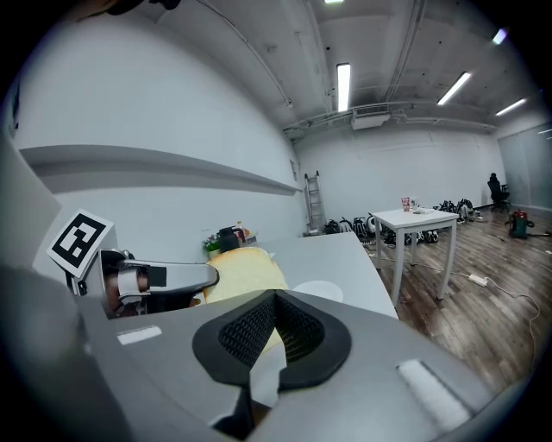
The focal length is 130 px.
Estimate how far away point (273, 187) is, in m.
2.10
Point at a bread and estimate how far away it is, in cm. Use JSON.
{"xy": [247, 269], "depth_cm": 15.8}
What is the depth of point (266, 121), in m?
2.03
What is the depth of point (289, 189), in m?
2.74
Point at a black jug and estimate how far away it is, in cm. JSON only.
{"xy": [228, 242], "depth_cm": 82.4}
